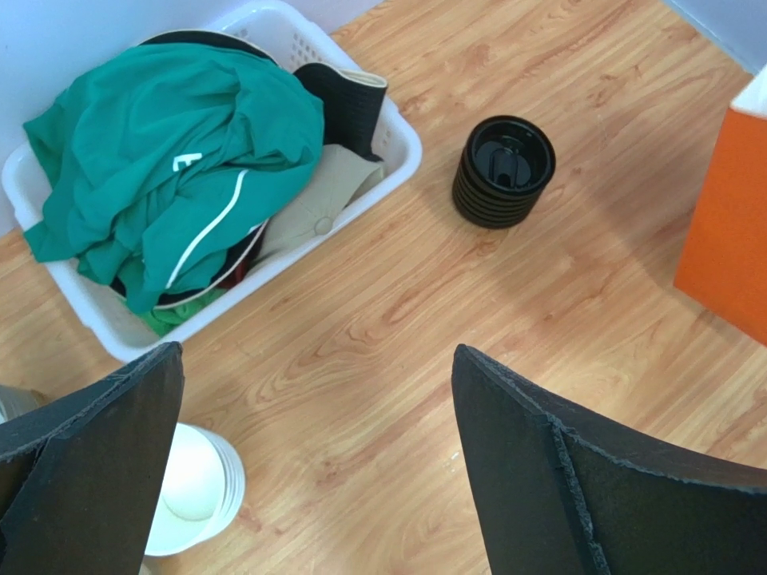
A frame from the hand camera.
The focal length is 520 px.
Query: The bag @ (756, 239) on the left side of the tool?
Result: No
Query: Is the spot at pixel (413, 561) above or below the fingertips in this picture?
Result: Below
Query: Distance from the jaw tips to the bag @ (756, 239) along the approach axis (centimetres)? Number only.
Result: 20.9
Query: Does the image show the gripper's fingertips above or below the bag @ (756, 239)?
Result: Below
